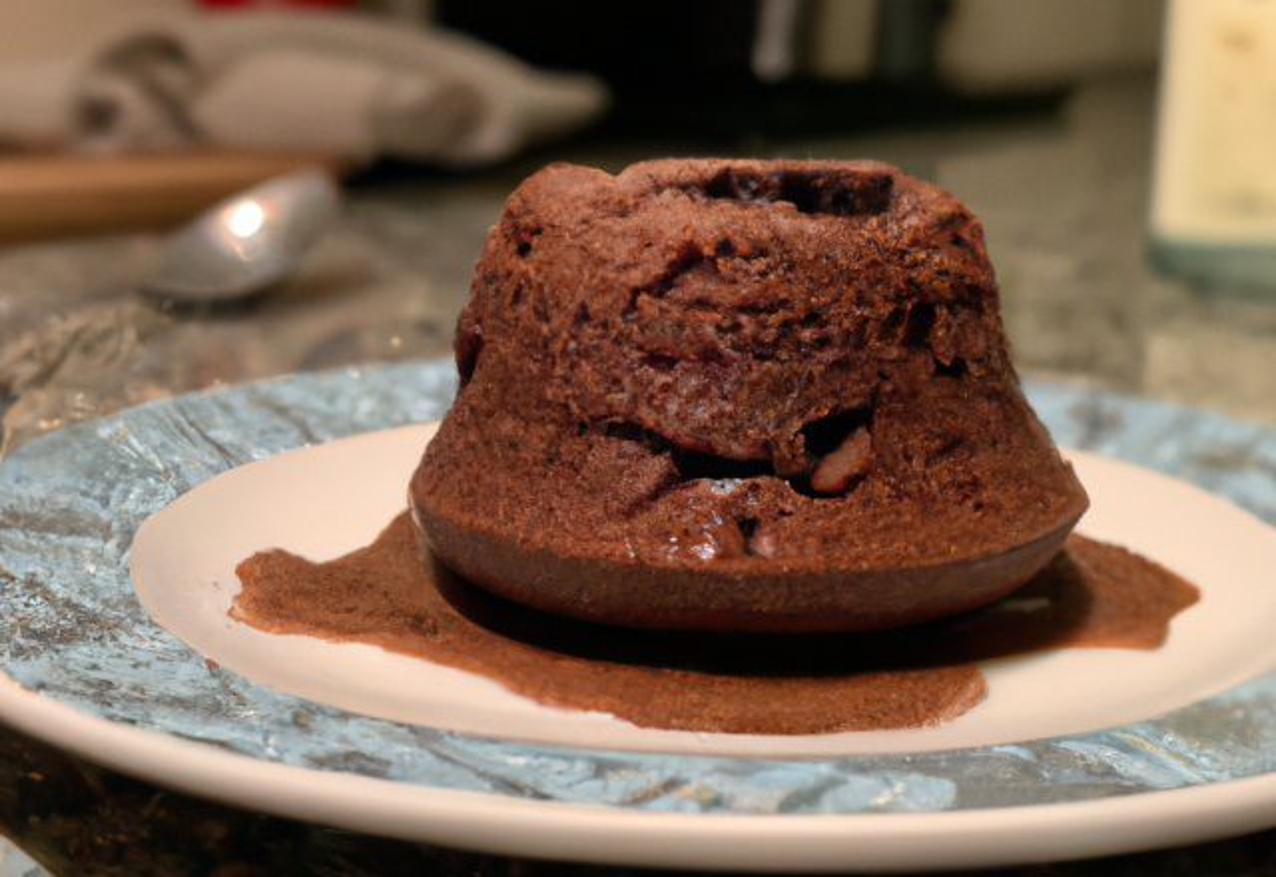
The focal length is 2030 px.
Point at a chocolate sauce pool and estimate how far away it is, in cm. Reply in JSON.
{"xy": [710, 664], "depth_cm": 23.4}
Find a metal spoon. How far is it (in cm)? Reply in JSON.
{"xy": [246, 242], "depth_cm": 46.8}
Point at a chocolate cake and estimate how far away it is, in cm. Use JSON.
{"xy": [738, 405], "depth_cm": 23.3}
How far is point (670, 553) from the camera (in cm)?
23.1
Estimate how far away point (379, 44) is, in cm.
65.3
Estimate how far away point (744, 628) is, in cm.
23.6
